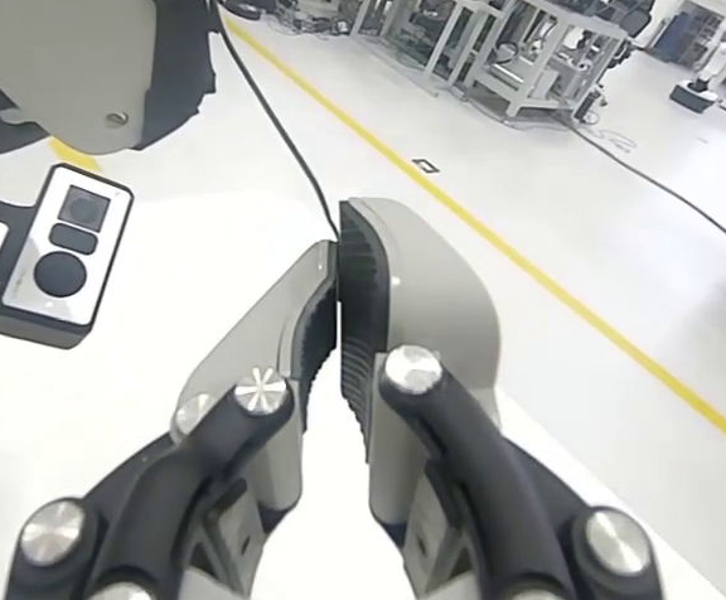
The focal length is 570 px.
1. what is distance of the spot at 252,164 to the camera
That's 7.3 ft.
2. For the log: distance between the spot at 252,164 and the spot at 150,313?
Around 6.0 ft.
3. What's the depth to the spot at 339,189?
Estimated at 7.7 ft.
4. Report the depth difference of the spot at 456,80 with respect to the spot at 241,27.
It's 2.6 ft deeper.
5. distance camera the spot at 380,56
About 13.4 ft.
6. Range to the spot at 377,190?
Estimated at 8.1 ft.
